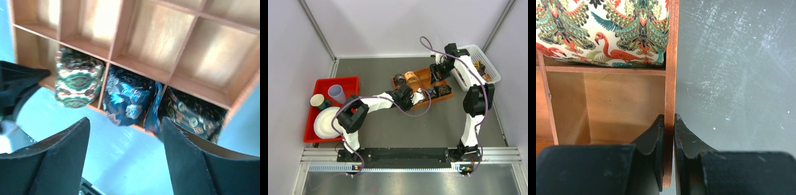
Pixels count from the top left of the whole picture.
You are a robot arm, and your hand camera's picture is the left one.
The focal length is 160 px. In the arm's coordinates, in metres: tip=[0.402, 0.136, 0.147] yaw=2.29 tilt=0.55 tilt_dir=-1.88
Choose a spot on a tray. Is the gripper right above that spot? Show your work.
Tray: at (138, 64)
Going straight down, the gripper lands at: (139, 97)
Offset right in the image ≈ -0.014 m
Offset up in the image ≈ 0.032 m
Image right, in the arm's axes = (cos(yaw), sin(yaw)) = (cos(2.29), sin(2.29)) = (-0.659, 0.752)
Image up, in the arm's axes = (-sin(yaw), cos(yaw)) = (-0.752, -0.659)
Move = offset right × image right + offset up × image up = -0.014 × (-0.659, 0.752) + 0.032 × (-0.752, -0.659) = (-0.015, -0.032) m
New position = tip + move = (0.402, 0.136) + (-0.015, -0.032) = (0.387, 0.104) m
Distance to move = √((-0.015)² + (-0.032)²) = 0.035 m
Lined up (within 0.02 m)? 0.035 ≥ 0.02, so no
